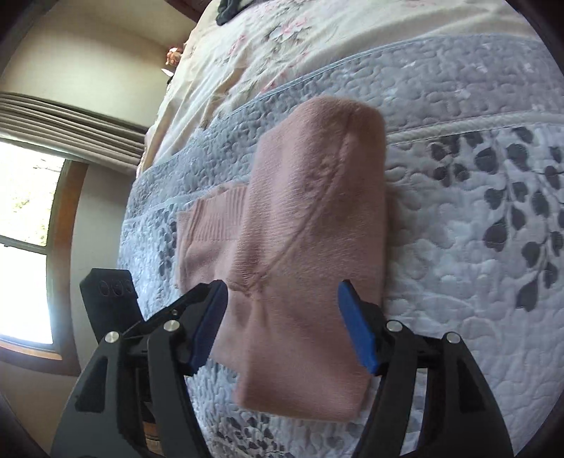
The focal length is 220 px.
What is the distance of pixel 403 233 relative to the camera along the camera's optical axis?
7.23 inches

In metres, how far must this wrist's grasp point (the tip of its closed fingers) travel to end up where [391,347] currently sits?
0.075

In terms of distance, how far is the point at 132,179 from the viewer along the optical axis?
3.698 feet

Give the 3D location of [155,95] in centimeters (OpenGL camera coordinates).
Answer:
(-96.1, 103.3, -119.7)

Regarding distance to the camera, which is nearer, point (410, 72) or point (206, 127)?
point (410, 72)

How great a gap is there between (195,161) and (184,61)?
2.790ft

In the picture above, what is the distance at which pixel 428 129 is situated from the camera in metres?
0.168

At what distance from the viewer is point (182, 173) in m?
0.436

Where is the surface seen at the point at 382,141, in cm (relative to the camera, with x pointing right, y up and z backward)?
(8.7, 7.9, -16.3)

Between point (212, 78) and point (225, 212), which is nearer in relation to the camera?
point (225, 212)

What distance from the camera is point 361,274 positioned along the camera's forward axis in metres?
0.166

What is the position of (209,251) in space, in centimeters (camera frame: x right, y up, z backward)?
(-11.2, -3.0, -32.0)

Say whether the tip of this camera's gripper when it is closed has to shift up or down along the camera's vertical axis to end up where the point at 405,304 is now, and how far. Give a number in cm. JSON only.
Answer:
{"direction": "down", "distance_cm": 2.9}

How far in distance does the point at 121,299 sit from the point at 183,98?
2.204 ft

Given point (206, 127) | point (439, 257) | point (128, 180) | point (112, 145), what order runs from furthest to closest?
point (128, 180)
point (112, 145)
point (206, 127)
point (439, 257)

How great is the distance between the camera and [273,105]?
0.328 meters

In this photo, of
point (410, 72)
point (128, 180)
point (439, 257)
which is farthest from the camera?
point (128, 180)

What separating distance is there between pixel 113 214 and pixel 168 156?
3.116 ft

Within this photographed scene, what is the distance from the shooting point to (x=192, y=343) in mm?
70

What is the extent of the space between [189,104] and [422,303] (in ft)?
2.471

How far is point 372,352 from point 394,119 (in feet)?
0.769

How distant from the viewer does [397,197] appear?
193 millimetres

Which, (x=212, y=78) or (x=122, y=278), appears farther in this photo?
(x=212, y=78)

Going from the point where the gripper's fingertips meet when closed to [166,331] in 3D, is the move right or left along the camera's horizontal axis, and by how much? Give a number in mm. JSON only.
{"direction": "left", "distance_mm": 47}

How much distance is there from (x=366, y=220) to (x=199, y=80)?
71.1 cm

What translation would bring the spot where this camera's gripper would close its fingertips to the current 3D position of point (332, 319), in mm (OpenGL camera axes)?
(40, -34, -32)

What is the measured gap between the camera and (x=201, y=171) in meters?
0.405
